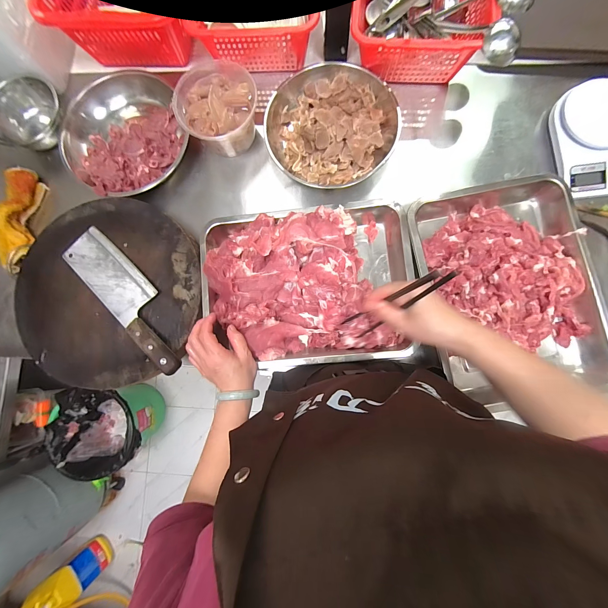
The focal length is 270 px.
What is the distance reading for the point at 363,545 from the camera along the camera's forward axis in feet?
0.449

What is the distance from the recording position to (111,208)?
1.598ft

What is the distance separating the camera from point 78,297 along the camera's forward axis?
1.542 feet

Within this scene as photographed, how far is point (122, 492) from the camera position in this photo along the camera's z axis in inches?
48.98

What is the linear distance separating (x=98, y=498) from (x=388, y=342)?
1.343 meters

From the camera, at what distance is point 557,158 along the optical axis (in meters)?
0.478

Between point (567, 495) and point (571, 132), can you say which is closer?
point (567, 495)

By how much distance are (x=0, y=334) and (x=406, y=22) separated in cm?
94.0

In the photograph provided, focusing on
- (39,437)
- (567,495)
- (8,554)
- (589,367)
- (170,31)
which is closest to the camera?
(567,495)

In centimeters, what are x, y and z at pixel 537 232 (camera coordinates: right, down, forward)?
(39.3, -12.0, 45.4)

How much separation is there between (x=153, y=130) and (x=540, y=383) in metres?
0.698

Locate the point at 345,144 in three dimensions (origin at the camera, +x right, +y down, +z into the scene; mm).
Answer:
(74, -283, 481)

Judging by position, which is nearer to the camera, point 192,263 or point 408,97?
point 192,263

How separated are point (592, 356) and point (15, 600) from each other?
2213mm

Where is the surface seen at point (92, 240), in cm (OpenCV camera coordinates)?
(-37.4, -11.3, 47.9)

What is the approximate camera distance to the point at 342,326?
452mm

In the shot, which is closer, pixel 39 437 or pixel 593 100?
pixel 593 100

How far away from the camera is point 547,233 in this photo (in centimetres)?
46.1

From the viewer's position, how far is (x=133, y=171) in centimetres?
50.6

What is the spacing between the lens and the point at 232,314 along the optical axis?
45.6cm

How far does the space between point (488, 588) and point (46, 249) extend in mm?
693

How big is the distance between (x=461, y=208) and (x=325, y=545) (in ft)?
1.729

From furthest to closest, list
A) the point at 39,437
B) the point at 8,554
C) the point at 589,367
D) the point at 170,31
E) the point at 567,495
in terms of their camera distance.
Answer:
the point at 39,437 > the point at 8,554 > the point at 170,31 > the point at 589,367 > the point at 567,495
